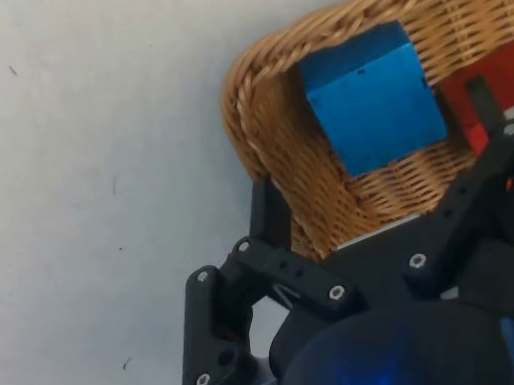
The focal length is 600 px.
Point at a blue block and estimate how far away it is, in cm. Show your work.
Position in the image: (369, 95)
Opposite edges: (320, 121), (424, 77)
Size in pixels = sqrt((424 - 320)^2 + (121 - 77)^2) = 113 px
Actual size ≈ 4.8 cm
Depth = focal length * actual size / size in pixels = 600 * 4.8 / 113 = 25.5 cm
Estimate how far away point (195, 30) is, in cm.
30.8
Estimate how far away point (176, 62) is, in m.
0.319
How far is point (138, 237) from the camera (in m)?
0.394
